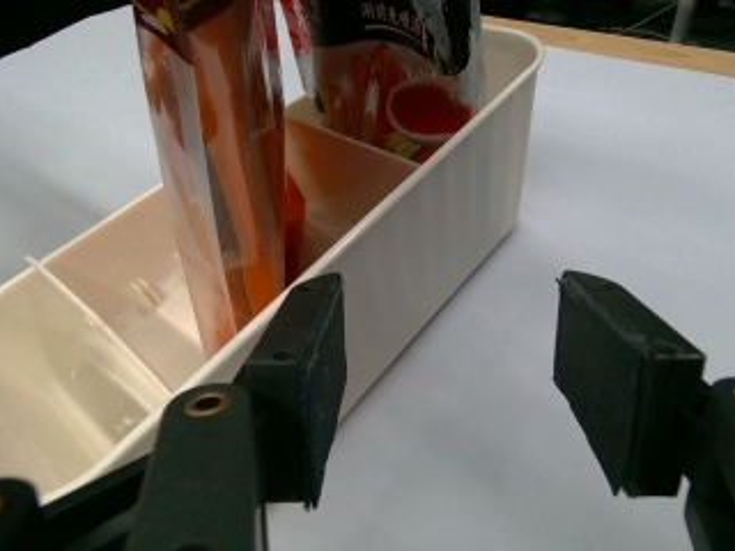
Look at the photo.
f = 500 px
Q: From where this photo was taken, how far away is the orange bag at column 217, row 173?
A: Around 109mm
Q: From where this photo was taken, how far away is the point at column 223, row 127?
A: Around 105mm
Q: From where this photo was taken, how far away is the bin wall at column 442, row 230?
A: Around 188mm
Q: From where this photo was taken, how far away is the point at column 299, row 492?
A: Around 77mm
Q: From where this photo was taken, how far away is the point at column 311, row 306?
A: Around 92mm
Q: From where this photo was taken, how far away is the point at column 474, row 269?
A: Around 234mm
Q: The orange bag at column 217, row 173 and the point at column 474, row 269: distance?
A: Around 151mm
